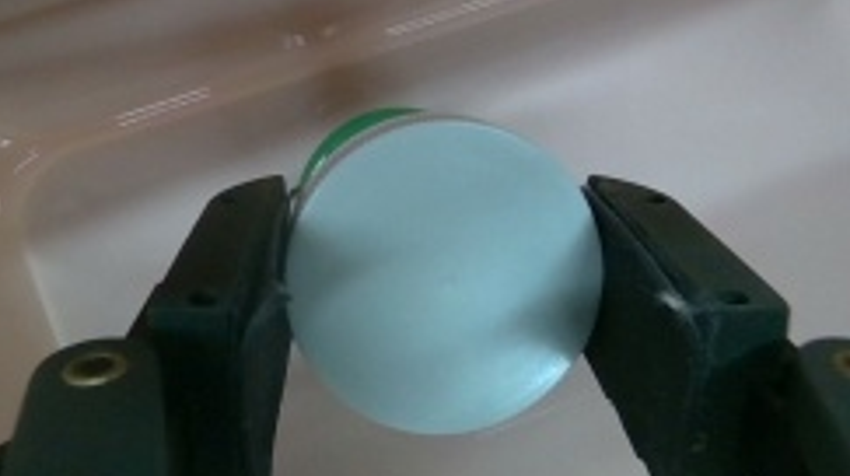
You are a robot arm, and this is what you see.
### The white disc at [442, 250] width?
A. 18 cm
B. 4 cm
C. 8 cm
B

